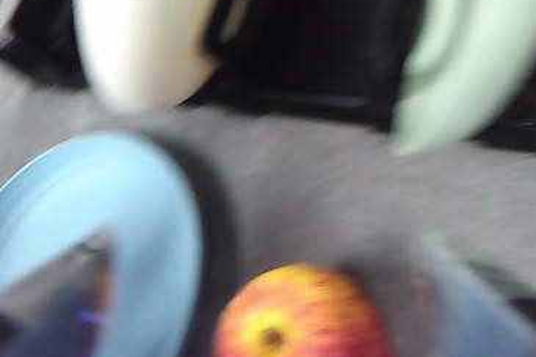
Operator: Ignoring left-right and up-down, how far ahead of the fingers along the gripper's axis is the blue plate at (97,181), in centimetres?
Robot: Approximately 28.4 cm.
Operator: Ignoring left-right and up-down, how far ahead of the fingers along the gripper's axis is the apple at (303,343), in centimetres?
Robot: Approximately 10.0 cm.
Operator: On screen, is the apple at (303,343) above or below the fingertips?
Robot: In the image, the apple at (303,343) is below the fingertips.
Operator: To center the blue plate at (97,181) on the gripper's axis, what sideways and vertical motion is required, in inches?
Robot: It's 4.5 in to the left and 5.1 in down in the gripper's frame.
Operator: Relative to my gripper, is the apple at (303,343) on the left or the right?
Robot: Right, that's it.
